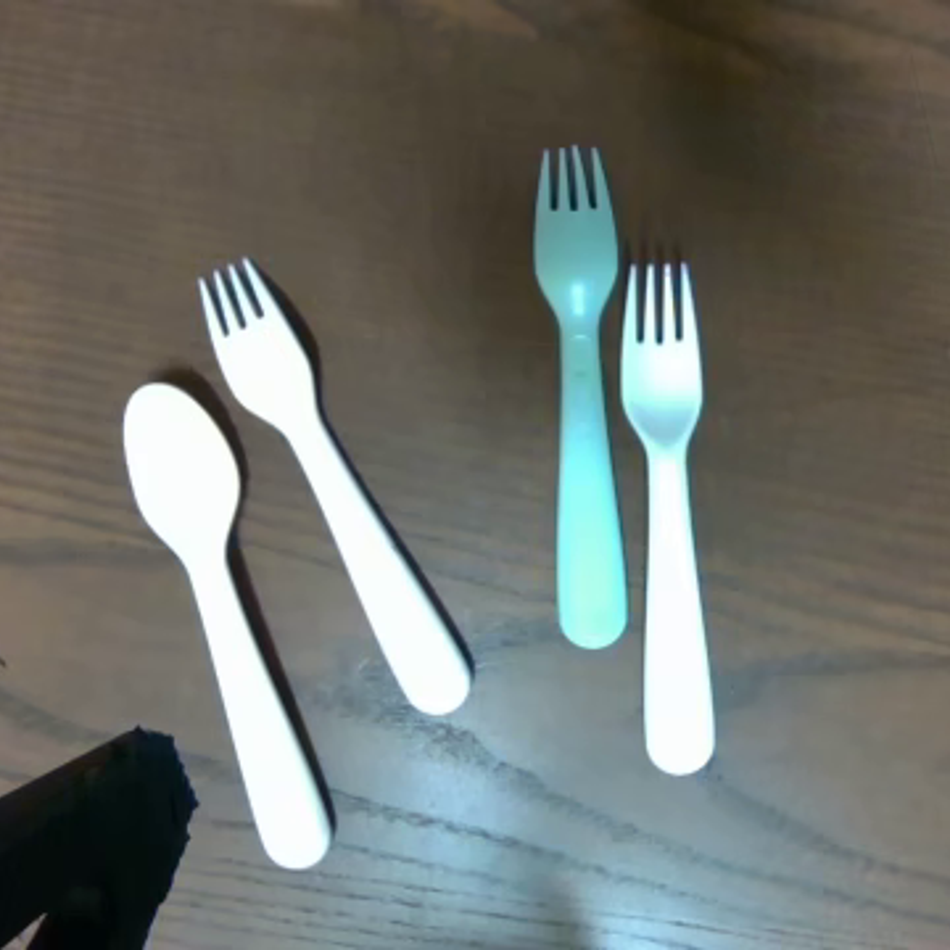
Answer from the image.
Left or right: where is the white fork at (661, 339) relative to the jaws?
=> It's right for the white fork at (661, 339).
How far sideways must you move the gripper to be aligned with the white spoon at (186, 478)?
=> Approximately 12.4 cm left.
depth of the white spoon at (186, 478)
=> About 27.1 cm from the camera.
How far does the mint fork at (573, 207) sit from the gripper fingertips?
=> About 21.2 cm.
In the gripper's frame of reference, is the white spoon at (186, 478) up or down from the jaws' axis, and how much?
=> The gripper should go 4.8 cm down.
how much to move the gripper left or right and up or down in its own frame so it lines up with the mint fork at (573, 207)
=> The gripper should go 0.1 cm left and 3.0 cm up.
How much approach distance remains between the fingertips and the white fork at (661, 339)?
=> About 19.4 cm along the axis.
